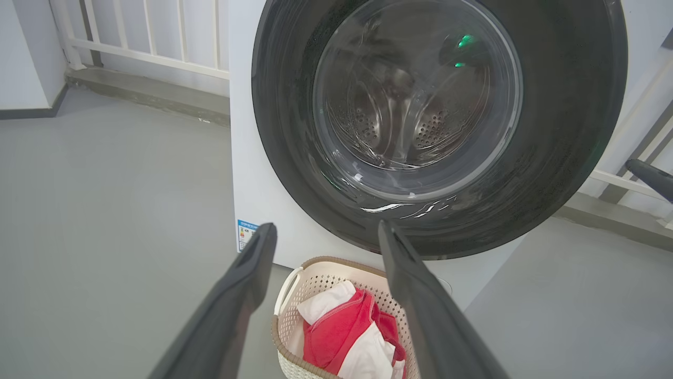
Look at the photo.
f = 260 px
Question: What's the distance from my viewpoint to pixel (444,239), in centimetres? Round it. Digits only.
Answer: 46

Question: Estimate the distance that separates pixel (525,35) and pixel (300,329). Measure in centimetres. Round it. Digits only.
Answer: 62

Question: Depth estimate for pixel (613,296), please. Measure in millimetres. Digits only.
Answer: 836

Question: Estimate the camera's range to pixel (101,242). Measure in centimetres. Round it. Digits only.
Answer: 59

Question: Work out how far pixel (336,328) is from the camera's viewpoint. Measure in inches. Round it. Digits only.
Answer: 19

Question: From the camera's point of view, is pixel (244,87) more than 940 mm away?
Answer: no

